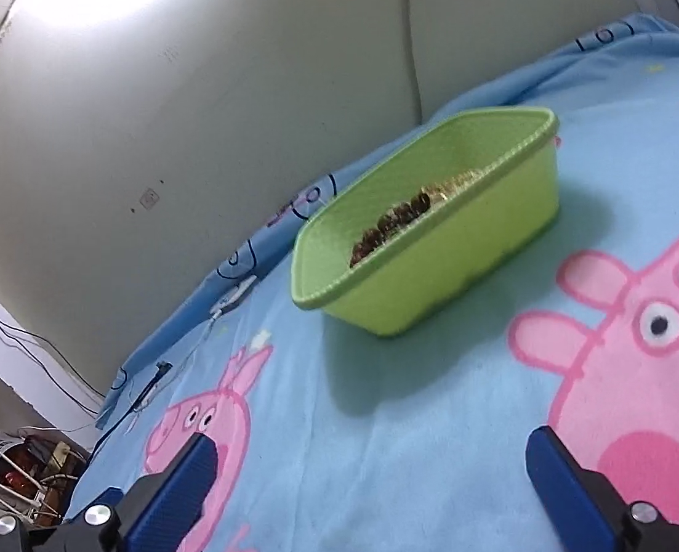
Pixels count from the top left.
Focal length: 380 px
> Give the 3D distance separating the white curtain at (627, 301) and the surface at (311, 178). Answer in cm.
I'd need a view that shows the white curtain, and this one doesn't.
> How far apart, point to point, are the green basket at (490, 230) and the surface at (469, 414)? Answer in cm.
Approx. 9cm
